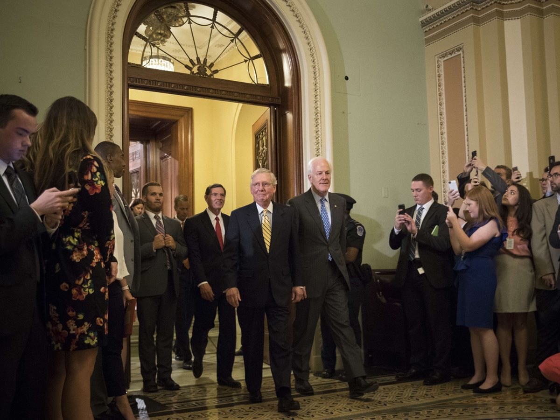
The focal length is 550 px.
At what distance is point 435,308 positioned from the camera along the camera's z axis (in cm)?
428

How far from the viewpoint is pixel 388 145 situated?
18.4ft

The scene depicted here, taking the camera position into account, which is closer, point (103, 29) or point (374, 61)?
point (103, 29)

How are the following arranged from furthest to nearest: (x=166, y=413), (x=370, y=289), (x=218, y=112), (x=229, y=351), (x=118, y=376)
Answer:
(x=218, y=112)
(x=370, y=289)
(x=229, y=351)
(x=166, y=413)
(x=118, y=376)

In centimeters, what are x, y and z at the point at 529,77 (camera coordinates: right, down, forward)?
(239, -127, 530)

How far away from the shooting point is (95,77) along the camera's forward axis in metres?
4.18

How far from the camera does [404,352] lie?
458cm

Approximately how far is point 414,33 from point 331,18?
3.46 feet

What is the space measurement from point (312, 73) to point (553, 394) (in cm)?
331

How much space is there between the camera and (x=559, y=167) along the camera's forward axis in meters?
4.04

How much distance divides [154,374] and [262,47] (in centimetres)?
319

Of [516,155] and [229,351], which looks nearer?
[229,351]

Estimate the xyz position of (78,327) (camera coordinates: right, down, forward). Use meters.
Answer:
(-0.74, 0.43, 2.02)

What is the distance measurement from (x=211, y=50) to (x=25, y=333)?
149 inches

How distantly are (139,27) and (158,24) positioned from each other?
0.18 meters

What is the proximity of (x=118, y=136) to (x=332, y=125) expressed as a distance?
201cm

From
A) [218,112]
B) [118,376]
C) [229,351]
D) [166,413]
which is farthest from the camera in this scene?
[218,112]

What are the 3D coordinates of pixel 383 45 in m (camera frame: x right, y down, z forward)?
(1.06, -1.69, 5.70)

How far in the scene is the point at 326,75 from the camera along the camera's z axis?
525 cm

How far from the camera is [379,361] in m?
4.99

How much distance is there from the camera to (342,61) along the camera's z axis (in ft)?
17.9

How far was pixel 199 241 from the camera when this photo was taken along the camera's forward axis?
444cm

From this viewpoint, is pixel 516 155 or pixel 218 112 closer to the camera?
pixel 516 155
